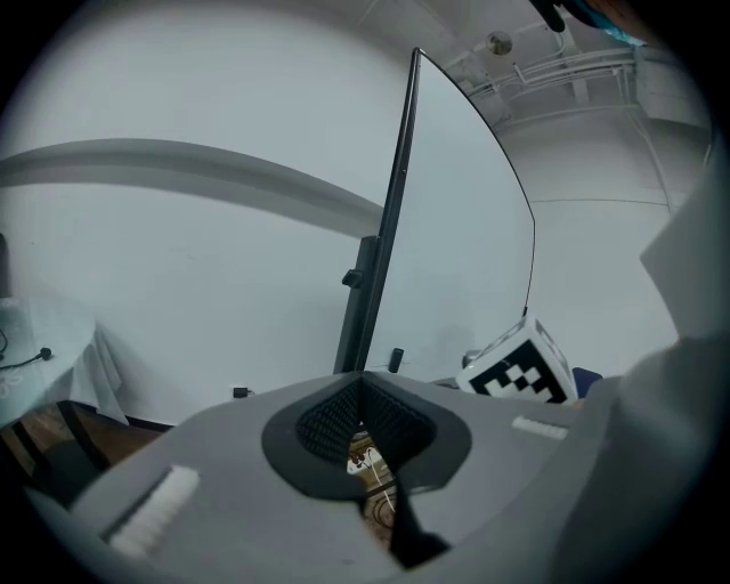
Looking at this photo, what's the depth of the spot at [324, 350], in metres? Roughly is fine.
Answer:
0.90 m
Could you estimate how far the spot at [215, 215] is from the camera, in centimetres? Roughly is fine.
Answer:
52 cm
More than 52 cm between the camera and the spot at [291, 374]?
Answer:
Yes
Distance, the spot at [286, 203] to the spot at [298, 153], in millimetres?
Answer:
217 mm
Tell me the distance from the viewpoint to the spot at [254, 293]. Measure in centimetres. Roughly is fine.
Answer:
67 cm
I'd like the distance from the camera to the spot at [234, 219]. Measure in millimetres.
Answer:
567 mm
